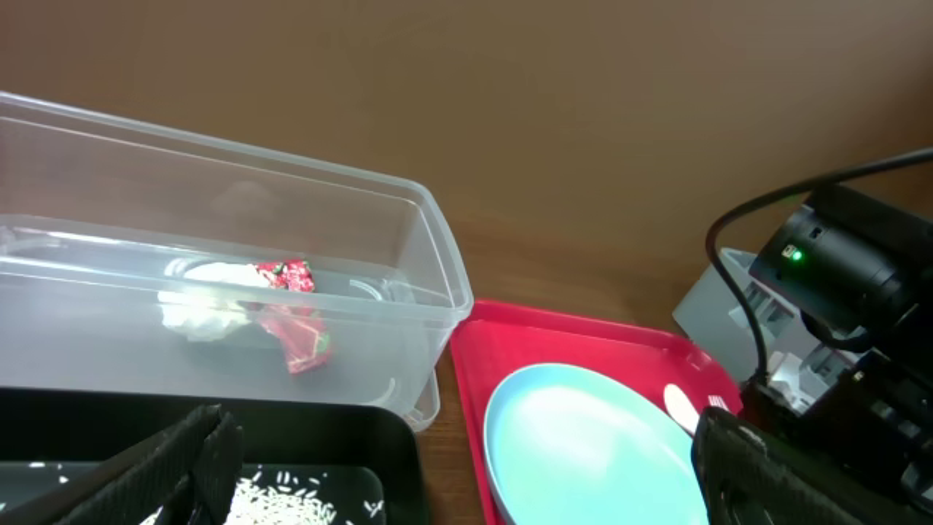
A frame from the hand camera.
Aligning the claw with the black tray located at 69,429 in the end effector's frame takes 187 mm left and 95 mm down.
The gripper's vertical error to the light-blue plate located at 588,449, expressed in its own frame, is 200 mm down.
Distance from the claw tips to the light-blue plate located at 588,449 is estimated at 282 mm.
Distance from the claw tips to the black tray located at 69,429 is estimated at 229 mm.
